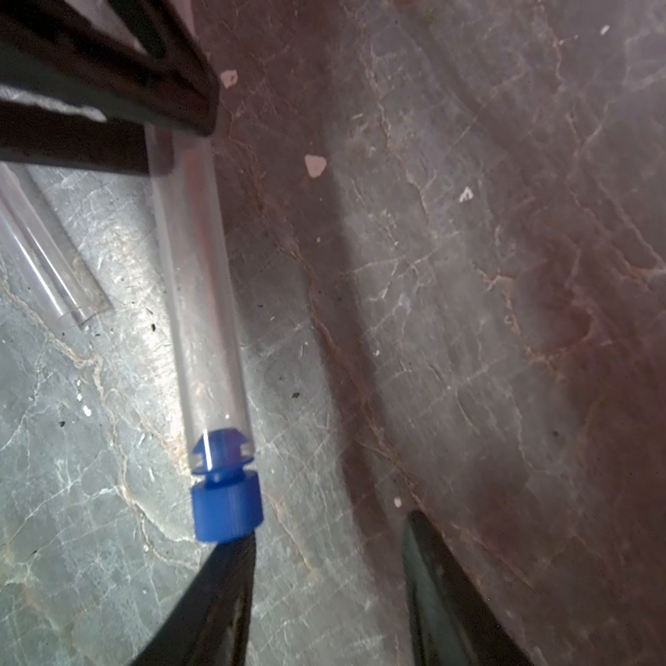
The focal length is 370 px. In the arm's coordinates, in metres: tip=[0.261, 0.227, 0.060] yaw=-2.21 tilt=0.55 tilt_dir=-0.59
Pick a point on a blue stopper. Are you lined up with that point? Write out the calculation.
Blue stopper: at (226, 507)
Going straight down, the gripper lands at: (330, 482)
Gap right in the image ≈ -0.022 m
Gap up in the image ≈ 0.013 m, ignoring height (the point only appears below the landing spot because of the viewpoint)
Image right, in the arm's axes = (cos(yaw), sin(yaw)) = (cos(-2.21), sin(-2.21)) = (-0.597, -0.803)
Image up, in the arm's axes = (-sin(yaw), cos(yaw)) = (0.803, -0.597)
Move = gap right * image right + gap up * image up = -0.022 * (-0.597, -0.803) + 0.013 * (0.803, -0.597) = (0.024, 0.010) m
Goal = tip + move = (0.261, 0.227) + (0.024, 0.010) = (0.285, 0.237) m
Length of the move = sqrt(0.024^2 + 0.010^2) = 0.026 m
Lined up (within 0.02 m)? 0.026 >= 0.02, so no
